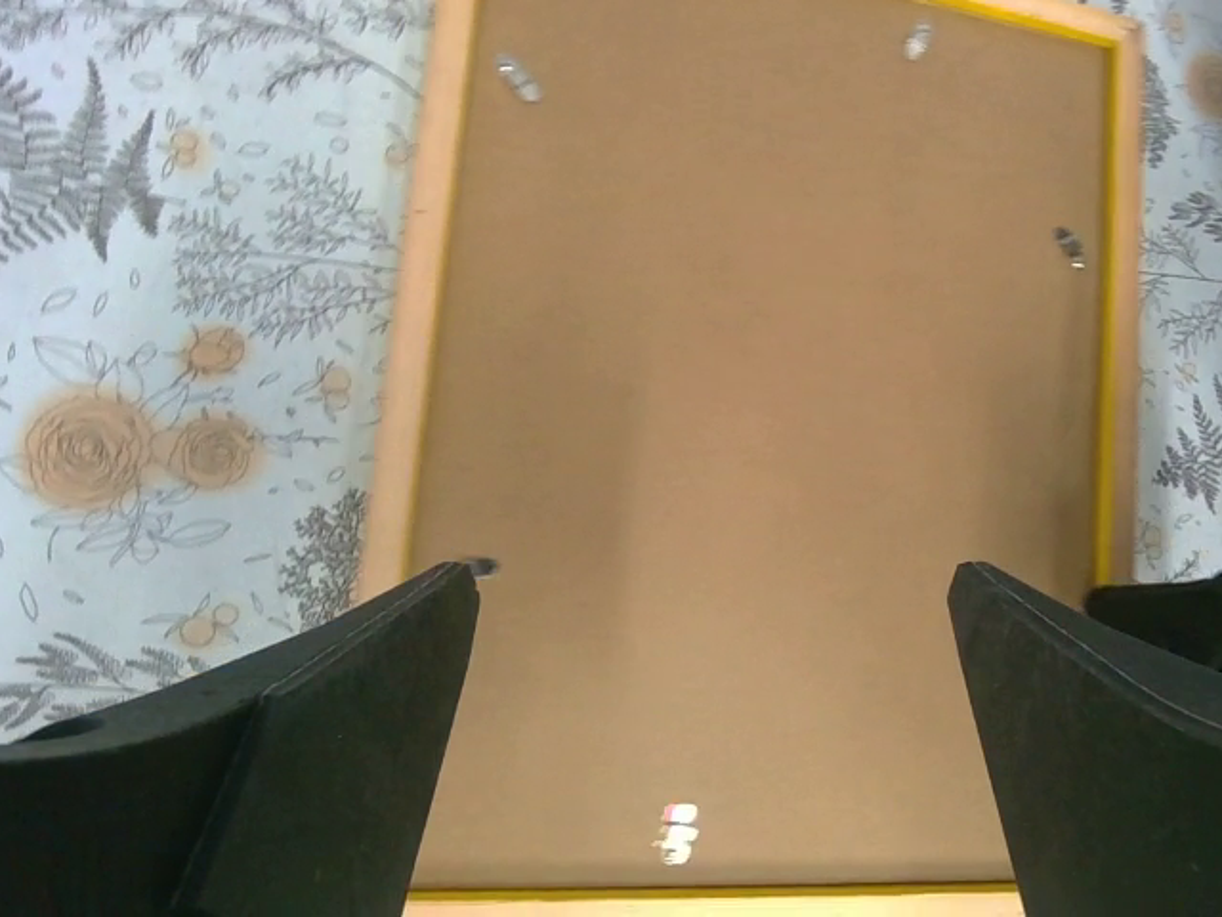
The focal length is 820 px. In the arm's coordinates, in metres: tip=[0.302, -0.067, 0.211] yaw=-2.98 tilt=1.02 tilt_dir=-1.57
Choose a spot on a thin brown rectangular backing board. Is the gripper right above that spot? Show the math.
Thin brown rectangular backing board: pixel (745, 409)
Spot straight below the gripper: (604, 571)
Error right in the image ≈ 0.059 m
Error up in the image ≈ 0.069 m
Image right, in the arm's axes = (cos(yaw), sin(yaw)) = (cos(-2.98), sin(-2.98)) = (-0.987, -0.161)
Image up, in the arm's axes = (-sin(yaw), cos(yaw)) = (0.161, -0.987)
Move = error right * image right + error up * image up = 0.059 * (-0.987, -0.161) + 0.069 * (0.161, -0.987) = (-0.047, -0.078) m
Goal = tip + move = (0.302, -0.067) + (-0.047, -0.078) = (0.255, -0.145) m
Distance to move = sqrt((-0.047)^2 + (-0.078)^2) = 0.091 m
Lined up (within 0.02 m)? 0.091 >= 0.02, so no
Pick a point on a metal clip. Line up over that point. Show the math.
Metal clip: pixel (514, 75)
Spot straight below the gripper: (604, 571)
Error right in the image ≈ -0.044 m
Error up in the image ≈ 0.211 m
Image right, in the arm's axes = (cos(yaw), sin(yaw)) = (cos(-2.98), sin(-2.98)) = (-0.987, -0.161)
Image up, in the arm's axes = (-sin(yaw), cos(yaw)) = (0.161, -0.987)
Move = error right * image right + error up * image up = -0.044 * (-0.987, -0.161) + 0.211 * (0.161, -0.987) = (0.077, -0.201) m
Goal = tip + move = (0.302, -0.067) + (0.077, -0.201) = (0.379, -0.268) m
Distance to move = sqrt(0.077^2 + (-0.201)^2) = 0.215 m
Lined up to begin with (within 0.02 m)? 0.215 >= 0.02, so no
